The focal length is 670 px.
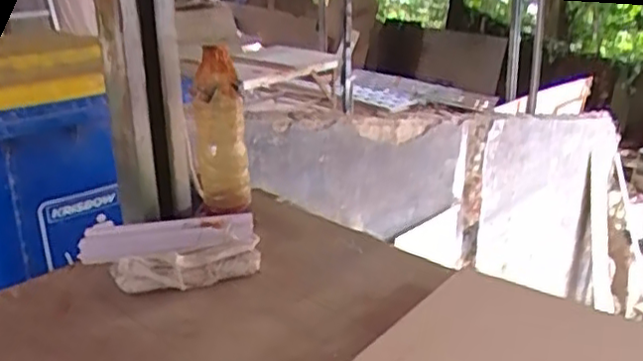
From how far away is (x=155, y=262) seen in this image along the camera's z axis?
976 mm

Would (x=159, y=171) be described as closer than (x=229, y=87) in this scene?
No

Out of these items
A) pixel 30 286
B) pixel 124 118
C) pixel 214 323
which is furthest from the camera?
pixel 124 118

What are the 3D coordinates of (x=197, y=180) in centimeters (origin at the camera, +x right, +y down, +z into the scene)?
(-22.5, 0.1, 121.2)

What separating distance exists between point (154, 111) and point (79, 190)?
1.310 feet

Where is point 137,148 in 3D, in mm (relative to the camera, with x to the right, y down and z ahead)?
(-338, -59, 1226)

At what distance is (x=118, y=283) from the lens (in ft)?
3.176

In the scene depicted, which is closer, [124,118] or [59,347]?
[59,347]

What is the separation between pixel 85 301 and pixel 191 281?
0.514ft

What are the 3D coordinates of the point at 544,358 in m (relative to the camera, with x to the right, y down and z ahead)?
(0.251, 0.200, 0.750)

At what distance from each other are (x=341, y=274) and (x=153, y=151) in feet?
1.454

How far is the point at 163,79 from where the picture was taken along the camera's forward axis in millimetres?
1194

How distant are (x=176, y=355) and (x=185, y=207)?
17.09 inches

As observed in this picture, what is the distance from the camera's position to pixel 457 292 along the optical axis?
0.855 m

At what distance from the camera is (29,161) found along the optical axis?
1.425 metres

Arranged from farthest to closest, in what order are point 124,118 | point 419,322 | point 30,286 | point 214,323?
point 124,118, point 30,286, point 214,323, point 419,322

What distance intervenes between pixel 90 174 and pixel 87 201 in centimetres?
6.4

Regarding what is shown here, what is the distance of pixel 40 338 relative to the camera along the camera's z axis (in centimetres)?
90.5

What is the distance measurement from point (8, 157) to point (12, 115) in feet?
0.300

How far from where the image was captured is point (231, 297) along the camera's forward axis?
97.9cm

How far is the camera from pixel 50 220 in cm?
149.5

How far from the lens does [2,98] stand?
129.9 centimetres

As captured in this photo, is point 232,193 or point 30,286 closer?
point 30,286
